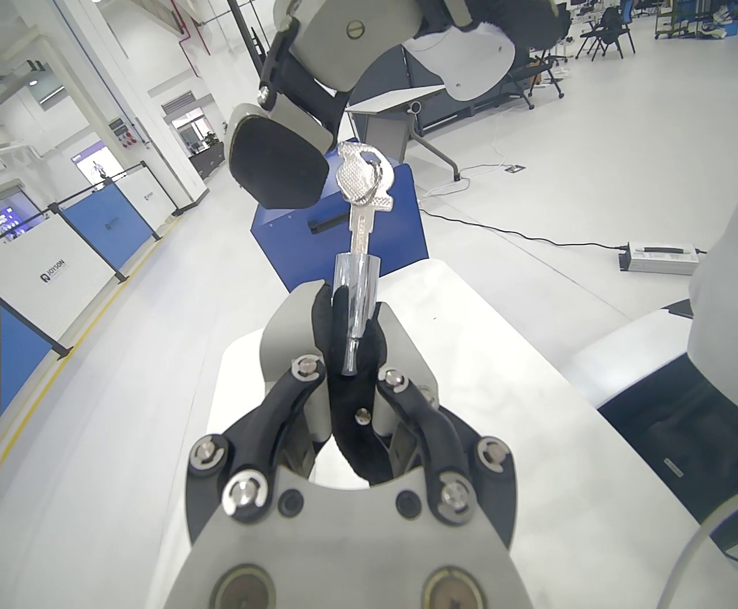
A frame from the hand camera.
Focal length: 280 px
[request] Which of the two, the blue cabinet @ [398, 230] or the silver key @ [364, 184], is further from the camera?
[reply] The blue cabinet.
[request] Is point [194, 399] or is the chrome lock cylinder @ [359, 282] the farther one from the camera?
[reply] Point [194, 399].
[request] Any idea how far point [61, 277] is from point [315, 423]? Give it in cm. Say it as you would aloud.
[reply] Four hundred thirty centimetres.
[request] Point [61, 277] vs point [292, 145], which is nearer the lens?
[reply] Point [292, 145].
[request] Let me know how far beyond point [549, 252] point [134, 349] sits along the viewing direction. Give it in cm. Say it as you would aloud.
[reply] Seventy-four centimetres.
